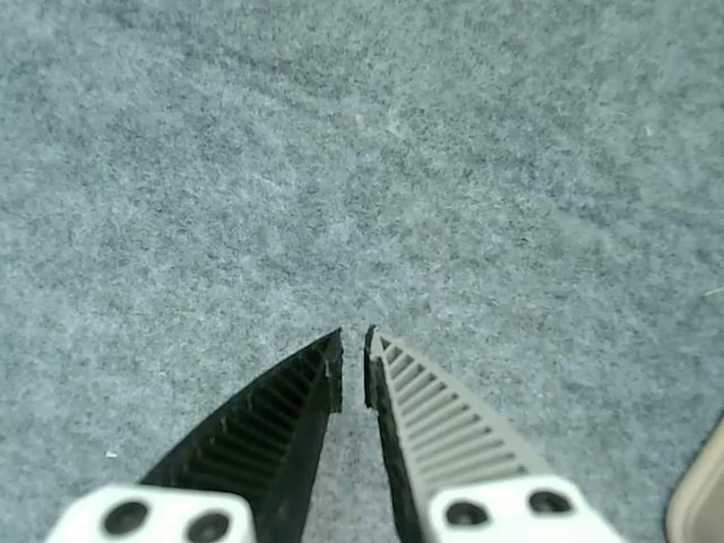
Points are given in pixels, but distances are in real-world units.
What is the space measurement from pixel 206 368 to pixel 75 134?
0.243 feet

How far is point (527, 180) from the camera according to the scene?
0.451 feet

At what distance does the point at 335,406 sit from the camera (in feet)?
0.402

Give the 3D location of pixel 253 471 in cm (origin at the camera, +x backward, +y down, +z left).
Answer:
(-8.6, 3.3, 1.8)

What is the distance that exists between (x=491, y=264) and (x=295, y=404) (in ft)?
0.219

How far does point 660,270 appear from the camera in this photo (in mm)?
138

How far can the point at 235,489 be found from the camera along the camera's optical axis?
0.082 m

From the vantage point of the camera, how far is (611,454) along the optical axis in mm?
144

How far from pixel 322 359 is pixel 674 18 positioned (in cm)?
12.6

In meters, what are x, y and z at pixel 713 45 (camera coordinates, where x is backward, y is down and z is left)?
(-0.133, -0.059, -0.092)

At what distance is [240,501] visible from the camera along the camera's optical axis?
7.5 centimetres

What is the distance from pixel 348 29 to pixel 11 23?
0.306ft

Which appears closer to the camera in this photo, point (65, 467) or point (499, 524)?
point (499, 524)

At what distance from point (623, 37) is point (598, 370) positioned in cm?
8.8

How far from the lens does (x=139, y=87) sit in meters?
0.139

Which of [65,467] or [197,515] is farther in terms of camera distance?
[65,467]

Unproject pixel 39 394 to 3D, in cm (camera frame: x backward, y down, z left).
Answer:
(-14.9, 3.6, 9.3)

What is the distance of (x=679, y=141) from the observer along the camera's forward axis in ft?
0.443

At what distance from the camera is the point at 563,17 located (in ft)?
0.438

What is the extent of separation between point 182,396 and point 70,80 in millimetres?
93

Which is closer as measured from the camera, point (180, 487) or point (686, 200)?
point (180, 487)
